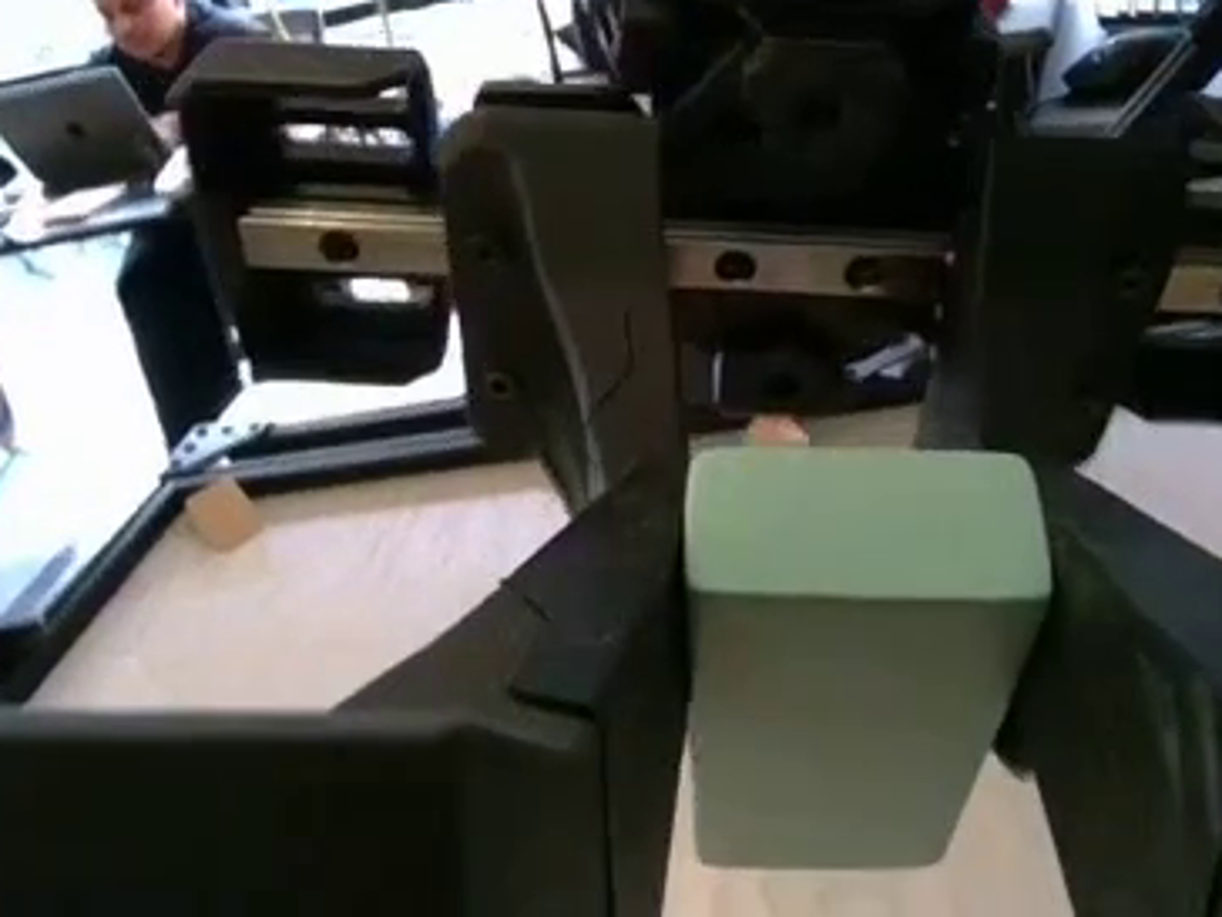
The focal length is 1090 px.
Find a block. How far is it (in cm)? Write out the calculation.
Pixel: (867, 649)
Edge pixels: (693, 656), (1028, 656)
Size in pixels = 1028 − 693 = 335 px
True size ≈ 2.8 cm
Distance = focal length × true size / size in pixels = 1090 × 2.8 / 335 = 9.1 cm
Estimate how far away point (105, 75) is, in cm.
222.3
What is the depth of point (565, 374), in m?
0.159
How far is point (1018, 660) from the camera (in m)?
0.091
